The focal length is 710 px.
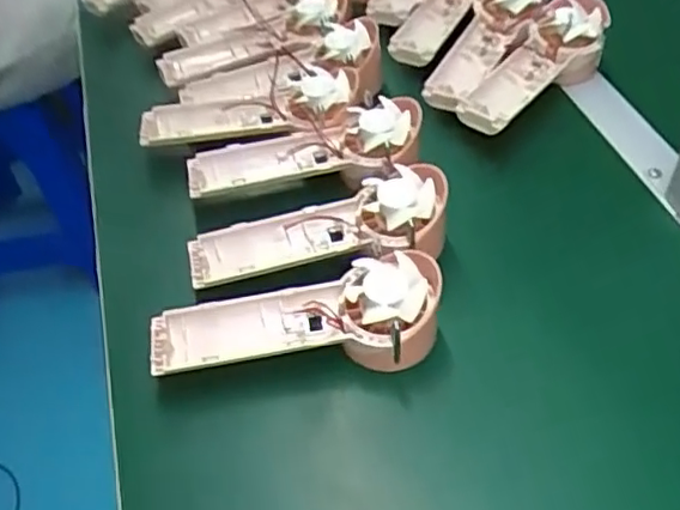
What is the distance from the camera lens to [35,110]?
3.450ft

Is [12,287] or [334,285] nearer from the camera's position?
[334,285]

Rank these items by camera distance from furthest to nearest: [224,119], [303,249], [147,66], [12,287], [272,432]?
[12,287] > [147,66] > [224,119] > [303,249] > [272,432]

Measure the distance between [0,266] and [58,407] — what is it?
281mm

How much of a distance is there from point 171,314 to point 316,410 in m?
0.106

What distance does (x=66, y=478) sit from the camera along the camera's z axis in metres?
1.299

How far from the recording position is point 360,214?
472 mm

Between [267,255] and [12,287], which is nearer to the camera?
[267,255]

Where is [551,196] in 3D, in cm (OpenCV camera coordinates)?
(16.0, -4.4, 53.6)

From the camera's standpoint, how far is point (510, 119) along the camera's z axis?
0.540 metres

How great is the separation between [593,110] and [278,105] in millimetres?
301

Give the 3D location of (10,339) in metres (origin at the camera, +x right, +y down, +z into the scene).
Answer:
(-0.619, 0.159, 1.327)

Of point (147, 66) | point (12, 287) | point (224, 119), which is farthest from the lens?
point (12, 287)

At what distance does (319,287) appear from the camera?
0.436m

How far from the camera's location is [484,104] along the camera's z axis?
0.526 m

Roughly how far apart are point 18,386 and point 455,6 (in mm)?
1081

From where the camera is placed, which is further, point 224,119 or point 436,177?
point 224,119

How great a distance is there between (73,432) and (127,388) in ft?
3.217

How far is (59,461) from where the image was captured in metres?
1.310

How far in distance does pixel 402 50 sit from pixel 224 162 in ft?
0.617

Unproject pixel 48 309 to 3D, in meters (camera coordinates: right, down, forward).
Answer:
(-0.528, 0.099, 1.280)

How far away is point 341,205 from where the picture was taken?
1.586 feet

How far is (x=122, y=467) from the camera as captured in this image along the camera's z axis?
408 mm
